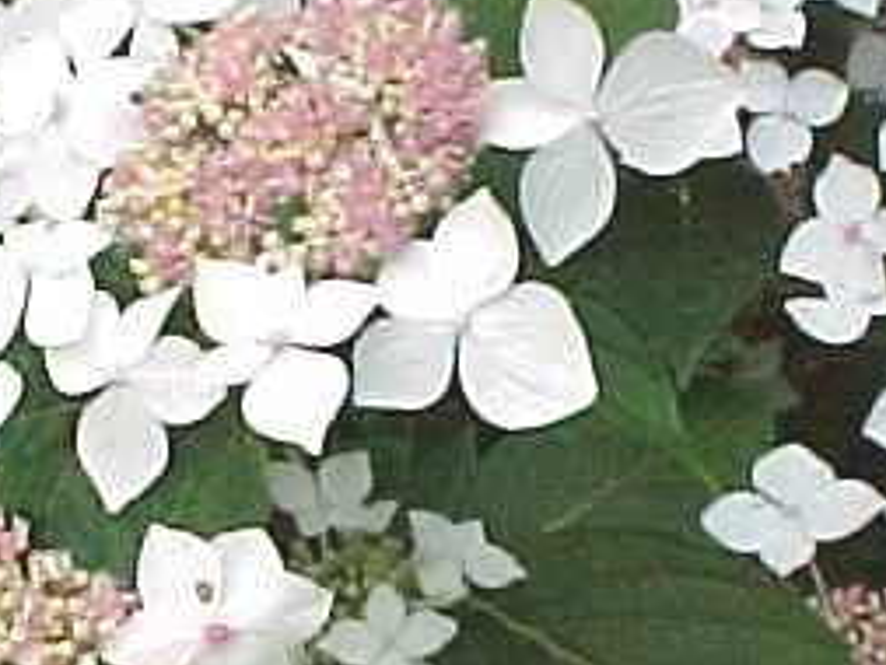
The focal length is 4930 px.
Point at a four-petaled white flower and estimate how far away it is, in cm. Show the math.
Location: (604, 117)
Edges: (492, 145), (719, 64)
Span in the image = sqrt((719 - 492)**2 + (145 - 64)**2) = 241 px
Real span ~ 3.6 cm
Depth = focal length * real span / span in the image = 4930 * 3.6 / 241 = 73.6 cm
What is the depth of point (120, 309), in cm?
73.7
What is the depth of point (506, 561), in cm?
78.8
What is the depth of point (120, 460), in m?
0.721
